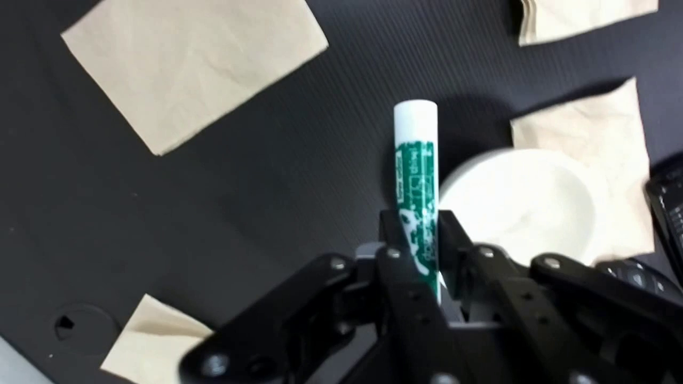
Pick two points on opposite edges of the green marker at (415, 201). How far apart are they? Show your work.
Real size ~ 1.6 cm
Edges: (397, 202), (437, 201)
Apparent size = sqrt((437 - 397)**2 + (202 - 201)**2) = 40 px
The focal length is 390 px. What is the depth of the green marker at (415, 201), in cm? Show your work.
Distance = focal length * real size / apparent size = 390 * 1.6 / 40 = 15.6 cm
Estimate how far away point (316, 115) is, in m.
0.31
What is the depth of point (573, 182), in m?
0.28
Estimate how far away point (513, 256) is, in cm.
34.1
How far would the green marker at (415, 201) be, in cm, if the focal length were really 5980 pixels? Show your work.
Distance = focal length * real size / apparent size = 5980 * 1.6 / 40 = 239.2 cm
